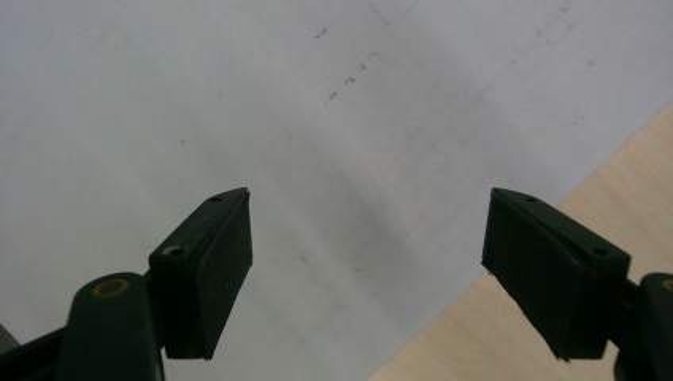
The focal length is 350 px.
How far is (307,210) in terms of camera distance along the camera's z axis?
0.17 meters

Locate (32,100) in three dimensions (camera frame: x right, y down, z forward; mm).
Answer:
(-156, -46, 176)

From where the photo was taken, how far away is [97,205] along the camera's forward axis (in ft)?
0.58

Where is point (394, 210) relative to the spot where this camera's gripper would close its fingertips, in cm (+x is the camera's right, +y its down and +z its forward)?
(2.0, 0.4, 6.0)

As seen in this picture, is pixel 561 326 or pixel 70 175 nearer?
pixel 561 326

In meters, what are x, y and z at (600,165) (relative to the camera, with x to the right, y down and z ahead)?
(0.146, -0.013, 0.188)

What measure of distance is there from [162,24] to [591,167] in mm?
227

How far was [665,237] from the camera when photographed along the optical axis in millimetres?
188

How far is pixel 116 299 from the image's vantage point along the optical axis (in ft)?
0.20

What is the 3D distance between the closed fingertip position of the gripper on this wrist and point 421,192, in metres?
0.07

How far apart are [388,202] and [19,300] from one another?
197mm

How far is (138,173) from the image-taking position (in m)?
0.18

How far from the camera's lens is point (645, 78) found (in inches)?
6.64

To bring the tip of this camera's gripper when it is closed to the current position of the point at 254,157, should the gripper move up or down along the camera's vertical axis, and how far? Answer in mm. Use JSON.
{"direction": "up", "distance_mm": 23}

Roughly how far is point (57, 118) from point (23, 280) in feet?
0.28

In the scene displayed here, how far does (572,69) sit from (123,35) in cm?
22.7

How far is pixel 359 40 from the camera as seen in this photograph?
6.78 inches

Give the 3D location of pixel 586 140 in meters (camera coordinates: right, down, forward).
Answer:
(0.124, -0.025, 0.170)

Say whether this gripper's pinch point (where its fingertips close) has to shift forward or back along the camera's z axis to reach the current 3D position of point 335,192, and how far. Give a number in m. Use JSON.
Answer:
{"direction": "forward", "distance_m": 0.061}

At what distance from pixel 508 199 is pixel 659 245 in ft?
0.54

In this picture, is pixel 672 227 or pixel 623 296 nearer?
pixel 623 296

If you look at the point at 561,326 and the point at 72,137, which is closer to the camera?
the point at 561,326

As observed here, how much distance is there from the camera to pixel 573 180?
170mm

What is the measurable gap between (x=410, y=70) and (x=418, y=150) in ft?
0.13

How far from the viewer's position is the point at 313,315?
0.572 ft
